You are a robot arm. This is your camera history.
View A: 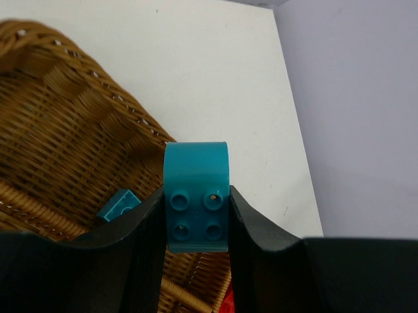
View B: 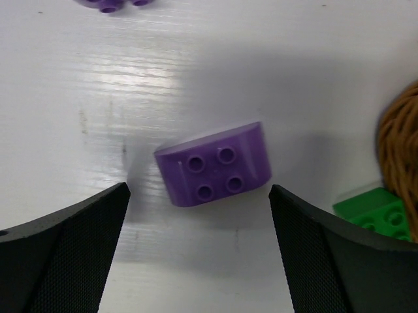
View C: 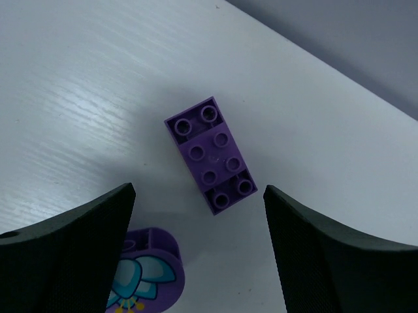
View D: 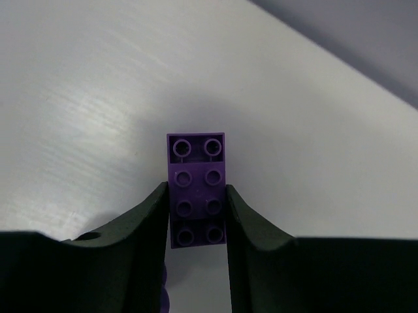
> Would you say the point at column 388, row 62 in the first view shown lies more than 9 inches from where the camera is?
Yes
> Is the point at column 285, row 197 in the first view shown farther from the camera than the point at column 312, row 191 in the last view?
Yes
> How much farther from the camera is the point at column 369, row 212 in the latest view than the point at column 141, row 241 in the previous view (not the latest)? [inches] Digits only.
1.4
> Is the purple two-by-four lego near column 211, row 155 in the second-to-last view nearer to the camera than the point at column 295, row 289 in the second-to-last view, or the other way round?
point at column 295, row 289 in the second-to-last view
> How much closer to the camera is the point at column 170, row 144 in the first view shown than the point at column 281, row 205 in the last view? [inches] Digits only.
1.3
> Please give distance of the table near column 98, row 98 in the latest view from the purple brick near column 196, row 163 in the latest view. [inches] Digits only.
2.6
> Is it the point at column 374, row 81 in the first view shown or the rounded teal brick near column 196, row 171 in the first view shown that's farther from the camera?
point at column 374, row 81 in the first view shown
